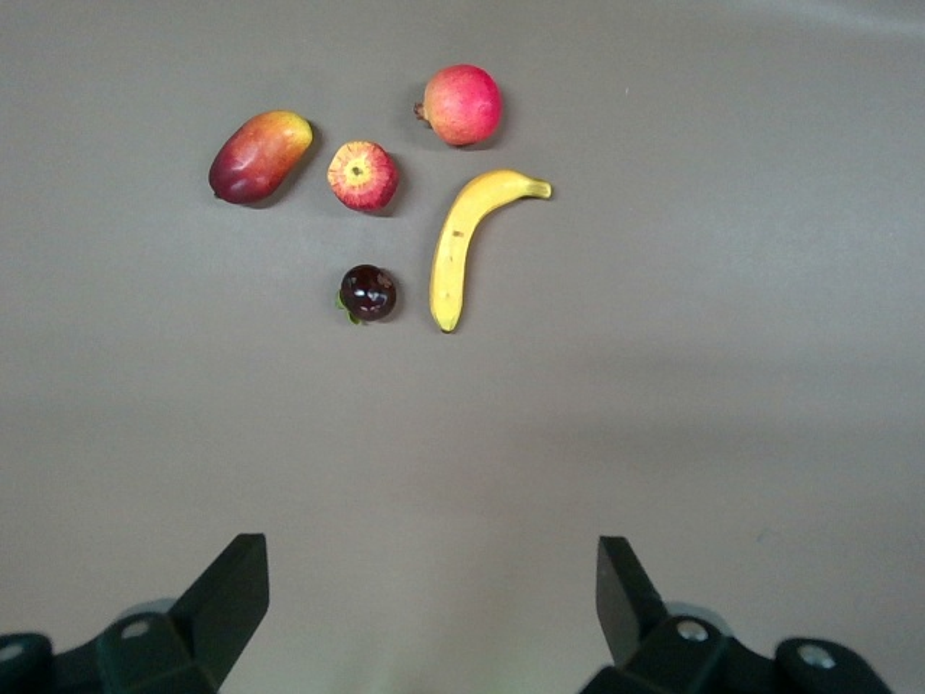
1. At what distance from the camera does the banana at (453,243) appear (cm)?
Roughly 58.8 centimetres.
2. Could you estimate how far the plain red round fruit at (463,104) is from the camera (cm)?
The depth is 53.9 centimetres.
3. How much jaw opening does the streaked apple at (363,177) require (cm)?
About 6.9 centimetres across.
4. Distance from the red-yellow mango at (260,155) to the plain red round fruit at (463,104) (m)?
Roughly 0.212 metres.
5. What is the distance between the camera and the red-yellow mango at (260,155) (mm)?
Approximately 568 millimetres.
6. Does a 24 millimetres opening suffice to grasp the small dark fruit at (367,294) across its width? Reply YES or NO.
NO.
